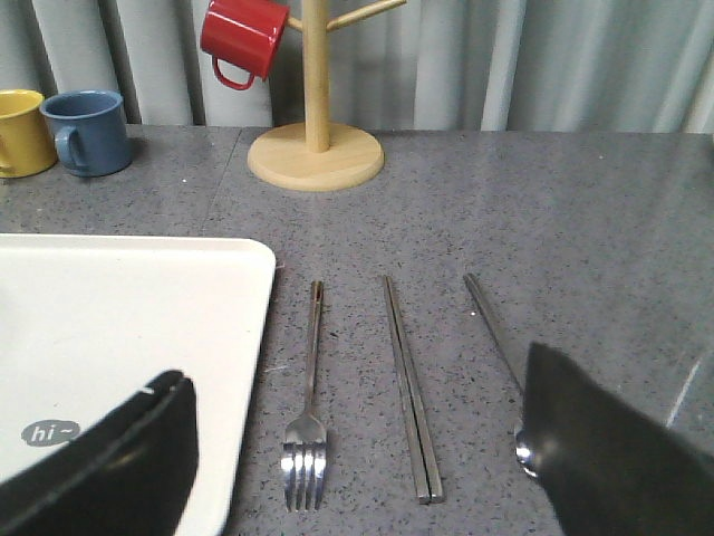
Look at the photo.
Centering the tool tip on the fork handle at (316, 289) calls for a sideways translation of 0.034 metres to the left.
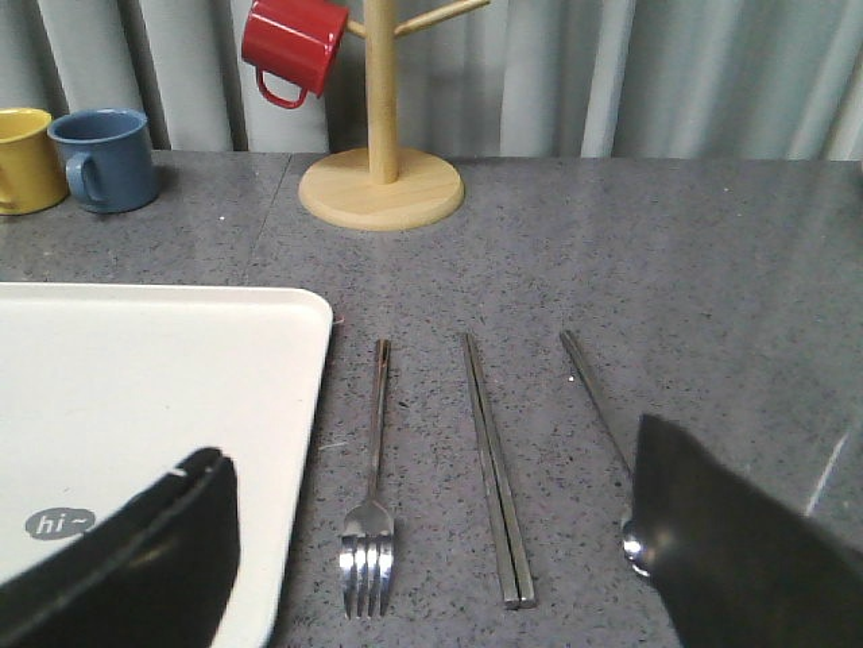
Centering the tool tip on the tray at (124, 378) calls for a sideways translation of 0.185 metres to the left.
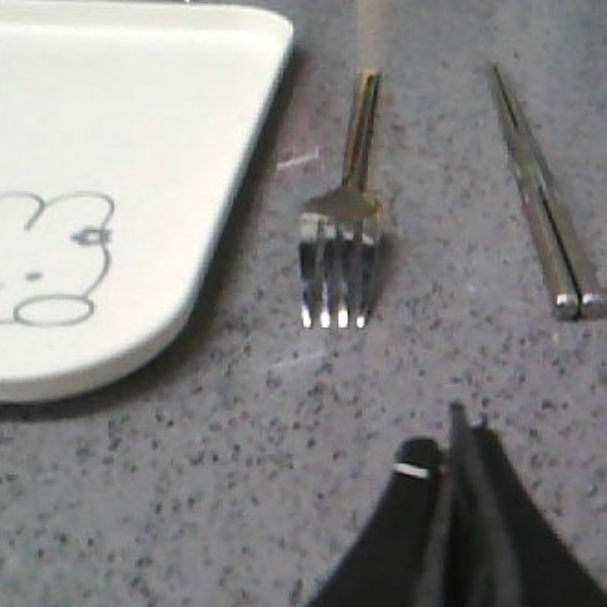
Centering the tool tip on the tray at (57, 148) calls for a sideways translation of 0.141 metres to the left.
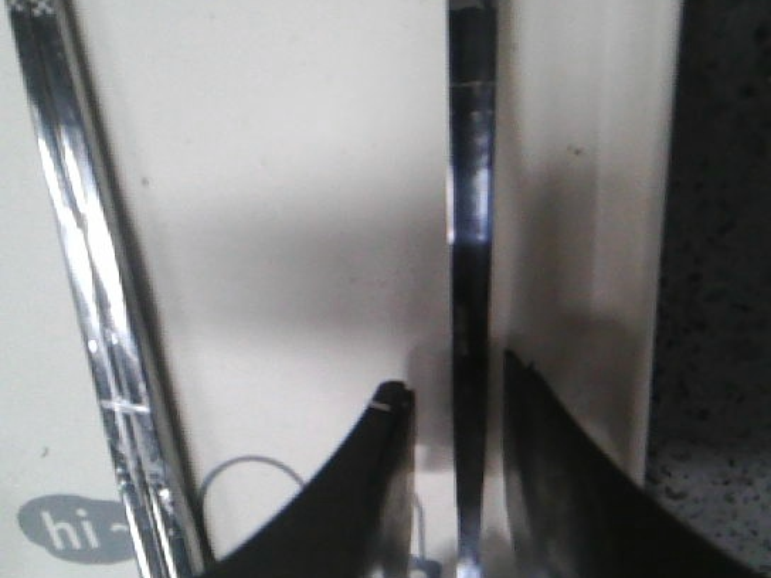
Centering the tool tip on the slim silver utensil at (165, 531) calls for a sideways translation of 0.062 metres to the left.
